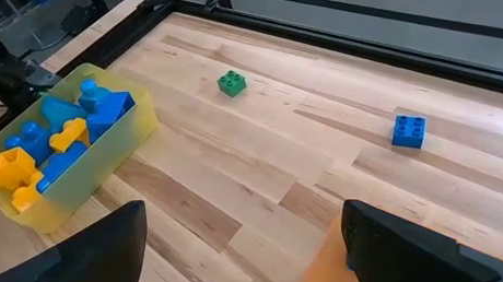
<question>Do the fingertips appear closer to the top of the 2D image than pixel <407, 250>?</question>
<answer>Yes.</answer>
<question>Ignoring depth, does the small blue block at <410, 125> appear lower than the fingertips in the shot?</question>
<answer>No.</answer>
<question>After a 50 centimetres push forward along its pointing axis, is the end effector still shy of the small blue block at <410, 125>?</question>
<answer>No.</answer>
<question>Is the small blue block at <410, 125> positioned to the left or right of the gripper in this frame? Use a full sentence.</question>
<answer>To line up with the small blue block at <410, 125>, the gripper must shift right.</answer>
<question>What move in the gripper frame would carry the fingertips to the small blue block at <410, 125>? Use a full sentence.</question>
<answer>It's 22.4 centimetres right, 6.0 centimetres down and 31.3 centimetres forward in the gripper's frame.</answer>
